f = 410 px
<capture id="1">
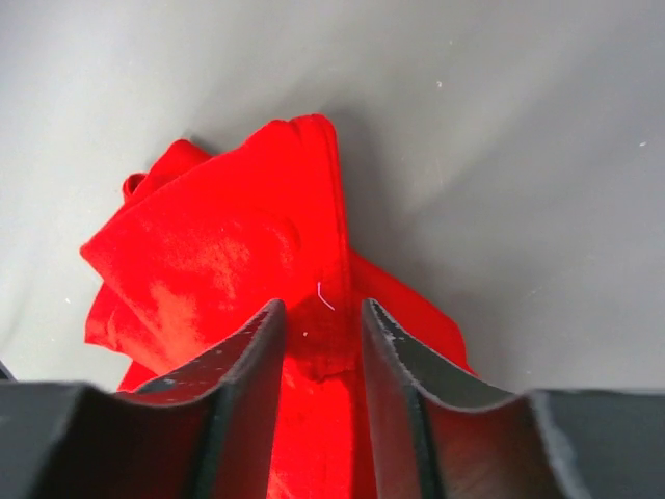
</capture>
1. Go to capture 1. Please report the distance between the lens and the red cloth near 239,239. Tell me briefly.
Maybe 156 millimeters.
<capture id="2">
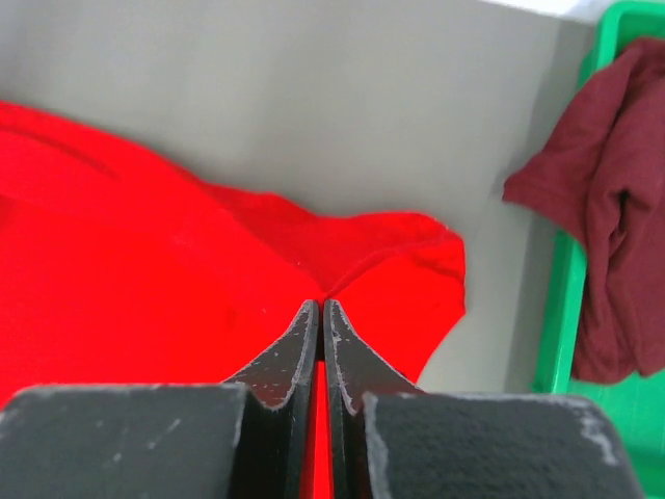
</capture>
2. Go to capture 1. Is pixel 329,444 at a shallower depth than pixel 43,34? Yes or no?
yes
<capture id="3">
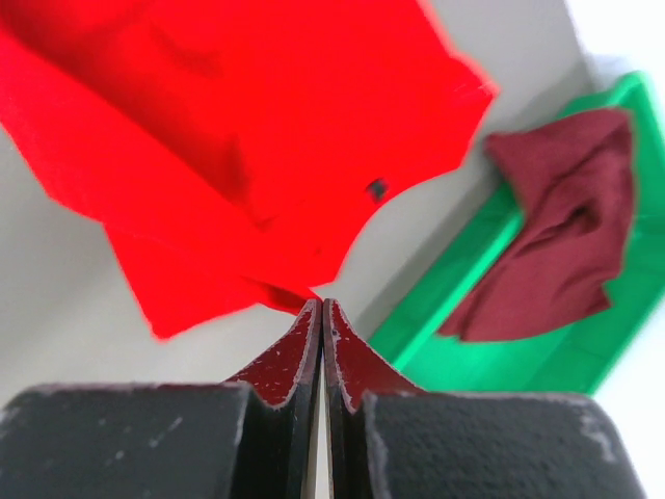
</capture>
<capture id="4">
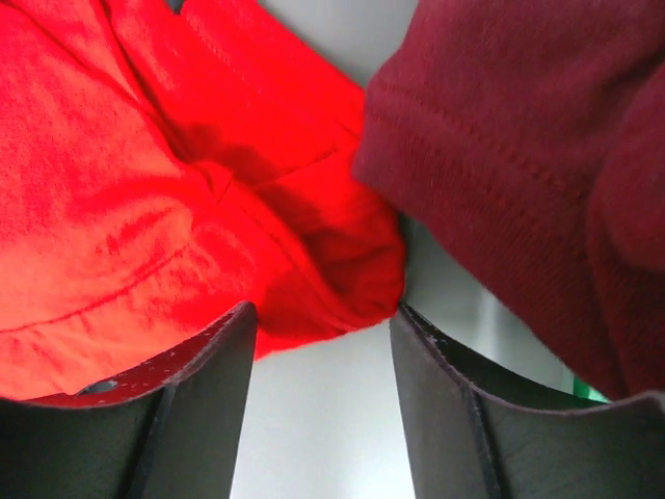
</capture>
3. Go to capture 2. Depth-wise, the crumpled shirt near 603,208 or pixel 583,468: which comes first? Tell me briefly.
That would be pixel 583,468.
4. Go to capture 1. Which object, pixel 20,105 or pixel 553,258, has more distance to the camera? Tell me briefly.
It would be pixel 20,105.
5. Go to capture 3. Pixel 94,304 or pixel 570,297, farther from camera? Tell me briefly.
It would be pixel 570,297.
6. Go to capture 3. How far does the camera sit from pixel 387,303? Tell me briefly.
That's 376 millimeters.
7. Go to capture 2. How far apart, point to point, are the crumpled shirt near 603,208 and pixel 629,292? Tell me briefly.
It's about 98 millimeters.
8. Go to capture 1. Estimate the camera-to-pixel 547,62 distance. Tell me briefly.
Pixel 547,62 sits about 145 millimeters away.
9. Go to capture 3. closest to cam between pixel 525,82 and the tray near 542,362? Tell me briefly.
The closer one is pixel 525,82.
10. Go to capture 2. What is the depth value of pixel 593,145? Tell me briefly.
About 293 millimeters from the camera.
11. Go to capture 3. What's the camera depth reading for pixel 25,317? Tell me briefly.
Approximately 260 millimeters.
